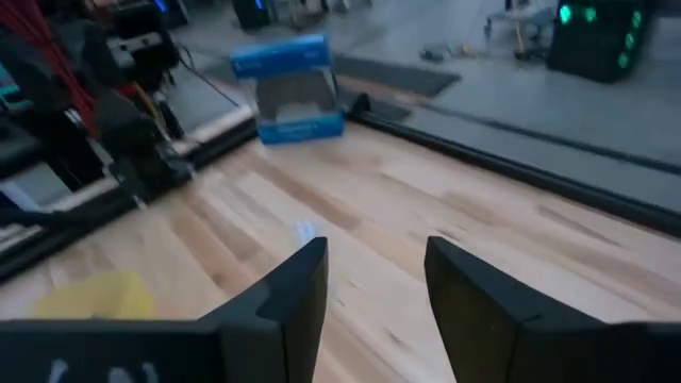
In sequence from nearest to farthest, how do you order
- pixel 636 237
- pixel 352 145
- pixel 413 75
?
pixel 636 237 → pixel 352 145 → pixel 413 75

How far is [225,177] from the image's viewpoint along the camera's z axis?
72.4cm

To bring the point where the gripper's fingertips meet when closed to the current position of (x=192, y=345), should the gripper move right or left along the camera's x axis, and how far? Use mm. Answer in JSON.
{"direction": "left", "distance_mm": 25}

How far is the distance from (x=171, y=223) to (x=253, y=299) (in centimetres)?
64.7

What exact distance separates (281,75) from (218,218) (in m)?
0.292

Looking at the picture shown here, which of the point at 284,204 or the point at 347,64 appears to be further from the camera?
the point at 347,64

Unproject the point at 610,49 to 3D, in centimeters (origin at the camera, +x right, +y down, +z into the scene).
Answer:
(180.2, -96.0, 226.1)

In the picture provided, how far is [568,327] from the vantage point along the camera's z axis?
0.179ft

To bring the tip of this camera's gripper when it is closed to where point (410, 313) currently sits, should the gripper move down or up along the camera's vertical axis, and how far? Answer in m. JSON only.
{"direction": "down", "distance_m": 0.119}

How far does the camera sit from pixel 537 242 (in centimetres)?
41.8

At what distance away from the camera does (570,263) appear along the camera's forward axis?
0.386 metres

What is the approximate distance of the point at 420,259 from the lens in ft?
1.442

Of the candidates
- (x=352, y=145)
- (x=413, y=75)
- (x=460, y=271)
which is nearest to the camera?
(x=460, y=271)

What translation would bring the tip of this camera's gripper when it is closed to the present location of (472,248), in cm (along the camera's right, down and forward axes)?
(15.6, 5.4, 32.4)

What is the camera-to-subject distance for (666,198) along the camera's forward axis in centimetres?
153.4

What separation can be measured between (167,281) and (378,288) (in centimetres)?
32.8

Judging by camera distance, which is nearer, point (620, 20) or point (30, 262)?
point (30, 262)

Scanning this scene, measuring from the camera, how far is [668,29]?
267.5 cm

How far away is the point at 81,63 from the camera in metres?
0.365

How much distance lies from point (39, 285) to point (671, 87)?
3.143 m

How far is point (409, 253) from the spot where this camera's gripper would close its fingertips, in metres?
0.355

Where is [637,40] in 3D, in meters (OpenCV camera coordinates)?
(1.920, -0.983, 2.185)

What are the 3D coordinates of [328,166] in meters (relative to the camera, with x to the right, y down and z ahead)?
(-0.029, -0.049, 0.661)

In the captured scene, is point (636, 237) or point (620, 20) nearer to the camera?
point (636, 237)

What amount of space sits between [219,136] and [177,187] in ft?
0.490

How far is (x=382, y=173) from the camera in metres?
0.601

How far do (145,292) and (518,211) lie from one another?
0.534 meters
